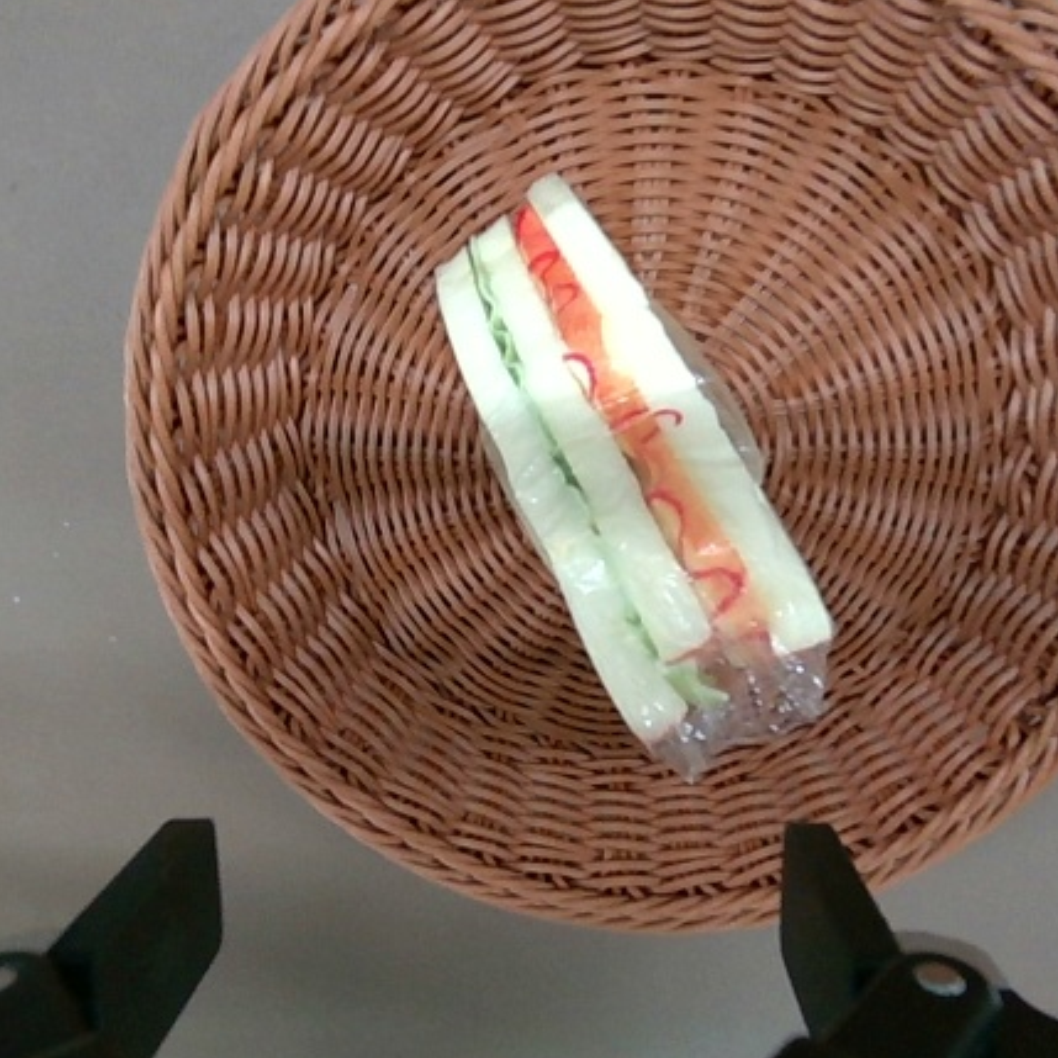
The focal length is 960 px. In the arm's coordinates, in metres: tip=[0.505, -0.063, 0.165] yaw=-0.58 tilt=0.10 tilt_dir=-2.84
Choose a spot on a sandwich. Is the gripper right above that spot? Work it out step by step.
Sandwich: at (632, 565)
Going straight down, the gripper lands at: (566, 584)
Error right in the picture ≈ 0.020 m
Error up in the picture ≈ 0.035 m
Picture right, in the arm's axes = (cos(yaw), sin(yaw)) = (cos(-0.58), sin(-0.58)) = (0.836, -0.548)
Picture up, in the arm's axes = (-sin(yaw), cos(yaw)) = (0.548, 0.836)
Move = error right × picture right + error up × picture up = 0.020 × (0.836, -0.548) + 0.035 × (0.548, 0.836) = (0.036, 0.018) m
Goal = tip + move = (0.505, -0.063) + (0.036, 0.018) = (0.541, -0.045) m
Distance to move = √(0.036² + 0.018²) = 0.040 m
Lined up (within 0.02 m)? 0.040 ≥ 0.02, so no
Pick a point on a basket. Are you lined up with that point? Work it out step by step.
Basket: at (965, 247)
Going straight down, the gripper lands at: (566, 584)
Error right in the picture ≈ 0.117 m
Error up in the picture ≈ 0.103 m
Picture right, in the arm's axes = (cos(yaw), sin(yaw)) = (cos(-0.58), sin(-0.58)) = (0.836, -0.548)
Picture up, in the arm's axes = (-sin(yaw), cos(yaw)) = (0.548, 0.836)
Move = error right × picture right + error up × picture up = 0.117 × (0.836, -0.548) + 0.103 × (0.548, 0.836) = (0.154, 0.022) m
Goal = tip + move = (0.505, -0.063) + (0.154, 0.022) = (0.659, -0.041) m
Distance to move = √(0.154² + 0.022²) = 0.156 m
Lined up (within 0.02 m)? 0.156 ≥ 0.02, so no
